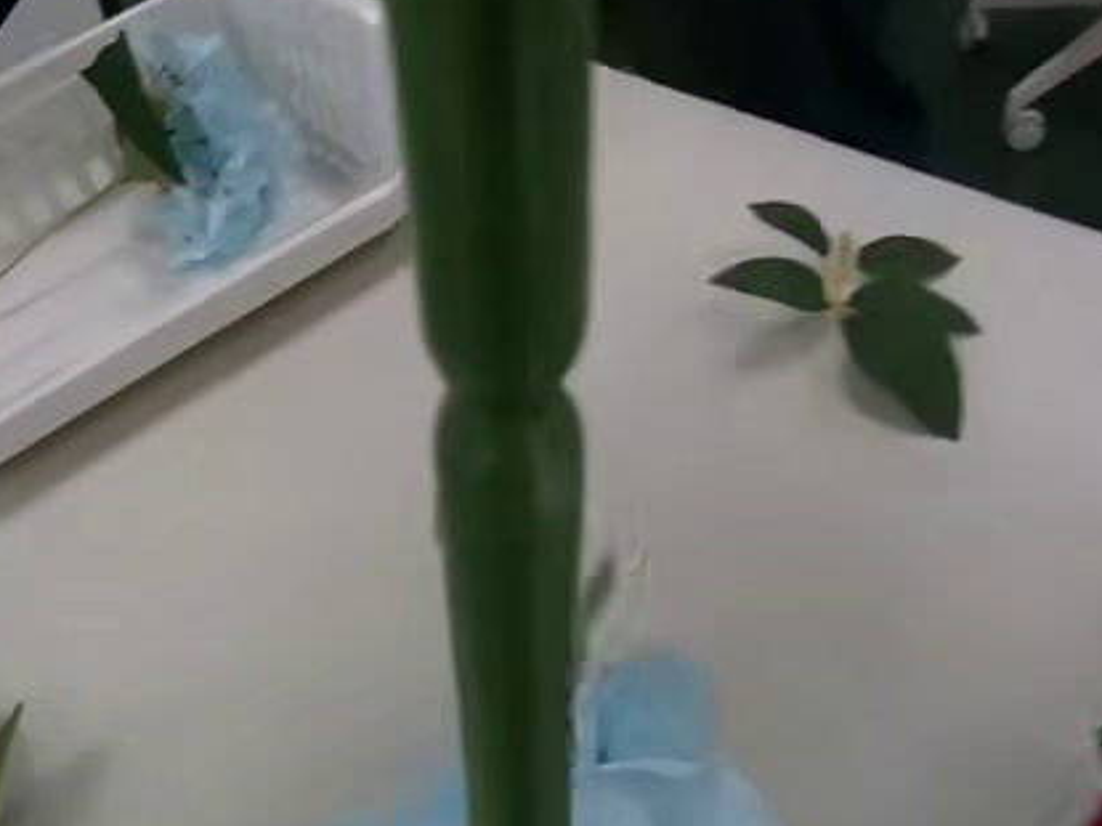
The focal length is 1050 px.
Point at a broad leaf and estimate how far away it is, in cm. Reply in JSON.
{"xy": [787, 282], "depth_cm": 46.4}
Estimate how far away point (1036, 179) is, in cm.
166.6
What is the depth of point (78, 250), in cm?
71.0
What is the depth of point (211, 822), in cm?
37.7
